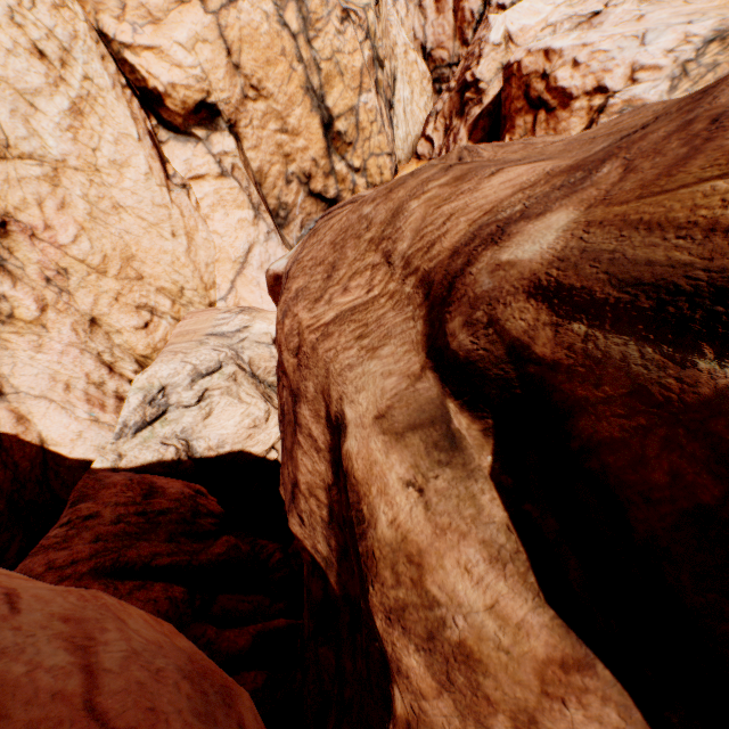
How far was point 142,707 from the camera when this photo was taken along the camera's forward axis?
2449mm

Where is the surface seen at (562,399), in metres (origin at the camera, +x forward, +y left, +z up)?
(2.91, -1.58, -0.28)

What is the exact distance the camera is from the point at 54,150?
15.5 m

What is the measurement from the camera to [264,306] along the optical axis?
21203mm

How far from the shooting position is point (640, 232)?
2.84 metres

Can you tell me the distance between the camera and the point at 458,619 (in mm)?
3152

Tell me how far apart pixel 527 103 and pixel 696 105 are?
888 inches

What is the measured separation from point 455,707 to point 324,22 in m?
29.8

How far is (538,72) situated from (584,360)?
25.5 meters

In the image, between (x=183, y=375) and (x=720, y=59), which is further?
(x=720, y=59)

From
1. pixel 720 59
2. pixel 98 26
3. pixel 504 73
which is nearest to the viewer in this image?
pixel 720 59

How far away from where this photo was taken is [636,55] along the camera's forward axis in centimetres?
1803

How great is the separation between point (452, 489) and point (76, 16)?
2469 cm

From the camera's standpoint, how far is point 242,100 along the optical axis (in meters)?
20.9

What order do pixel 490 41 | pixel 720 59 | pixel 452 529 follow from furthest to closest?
pixel 490 41 → pixel 720 59 → pixel 452 529

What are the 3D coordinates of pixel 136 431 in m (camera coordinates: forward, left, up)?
(14.03, 8.79, -2.57)

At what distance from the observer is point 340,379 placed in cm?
510

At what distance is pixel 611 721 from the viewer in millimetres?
2646

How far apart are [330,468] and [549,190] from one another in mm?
4874

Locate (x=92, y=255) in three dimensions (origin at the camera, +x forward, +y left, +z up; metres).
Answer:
(16.05, 11.96, 4.79)

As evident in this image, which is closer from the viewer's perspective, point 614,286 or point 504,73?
point 614,286

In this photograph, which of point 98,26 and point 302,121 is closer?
point 98,26

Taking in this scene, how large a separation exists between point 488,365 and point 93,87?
22574 mm
